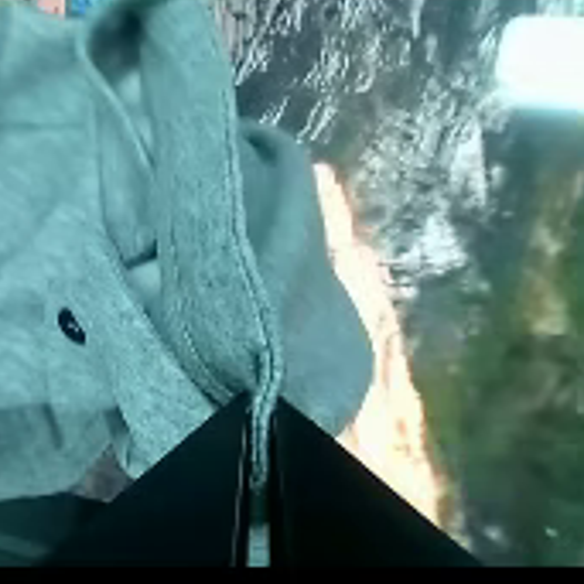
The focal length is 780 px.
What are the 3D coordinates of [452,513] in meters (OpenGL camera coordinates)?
(0.104, -0.144, -0.508)

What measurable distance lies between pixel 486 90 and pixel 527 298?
139 mm

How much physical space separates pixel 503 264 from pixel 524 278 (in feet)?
0.05

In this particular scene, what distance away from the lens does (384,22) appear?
54.6 centimetres

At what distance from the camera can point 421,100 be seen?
53.6 centimetres

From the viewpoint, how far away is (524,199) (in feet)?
1.69

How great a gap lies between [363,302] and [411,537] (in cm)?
39.2

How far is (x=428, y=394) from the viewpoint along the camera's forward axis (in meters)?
0.52

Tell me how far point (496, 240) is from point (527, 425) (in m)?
0.12

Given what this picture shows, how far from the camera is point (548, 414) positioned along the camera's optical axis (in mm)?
500

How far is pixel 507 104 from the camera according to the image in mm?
521

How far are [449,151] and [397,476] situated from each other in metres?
0.22

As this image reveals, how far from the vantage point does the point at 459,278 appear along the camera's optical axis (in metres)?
0.52

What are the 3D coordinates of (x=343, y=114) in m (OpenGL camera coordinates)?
(0.035, 0.123, -0.550)

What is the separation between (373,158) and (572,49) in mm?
139

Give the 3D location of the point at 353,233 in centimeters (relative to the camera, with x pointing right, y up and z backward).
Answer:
(4.2, 4.0, -54.1)

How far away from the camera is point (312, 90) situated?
0.56 meters

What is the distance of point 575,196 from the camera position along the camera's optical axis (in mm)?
505
